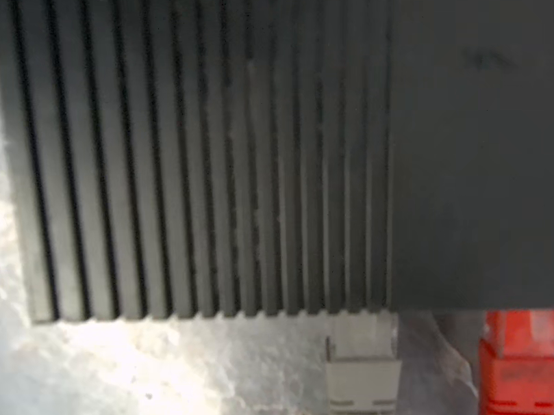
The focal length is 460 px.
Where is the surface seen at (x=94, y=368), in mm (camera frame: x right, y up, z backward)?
(-37, -32, -104)

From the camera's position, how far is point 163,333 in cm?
10.0

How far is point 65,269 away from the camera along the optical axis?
6.7 cm

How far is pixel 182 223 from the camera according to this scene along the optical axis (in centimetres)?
6.5

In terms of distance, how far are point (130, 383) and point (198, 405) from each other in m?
0.015

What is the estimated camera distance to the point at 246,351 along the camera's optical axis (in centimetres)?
9.9

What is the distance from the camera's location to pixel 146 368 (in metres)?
0.102

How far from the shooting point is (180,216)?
0.065m

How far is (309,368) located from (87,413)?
0.160 feet

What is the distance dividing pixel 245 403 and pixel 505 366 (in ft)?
0.181

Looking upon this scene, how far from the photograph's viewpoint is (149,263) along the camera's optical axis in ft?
0.217

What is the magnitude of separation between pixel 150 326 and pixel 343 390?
44 mm

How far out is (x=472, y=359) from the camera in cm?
9.3

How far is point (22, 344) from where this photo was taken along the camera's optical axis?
0.105 metres

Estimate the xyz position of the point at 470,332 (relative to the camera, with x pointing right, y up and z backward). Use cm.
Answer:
(4.1, -2.5, -9.2)

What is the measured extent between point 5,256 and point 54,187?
0.045 meters

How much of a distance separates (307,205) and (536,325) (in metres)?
0.044

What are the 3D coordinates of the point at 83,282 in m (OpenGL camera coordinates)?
(-0.026, -0.010, -0.069)
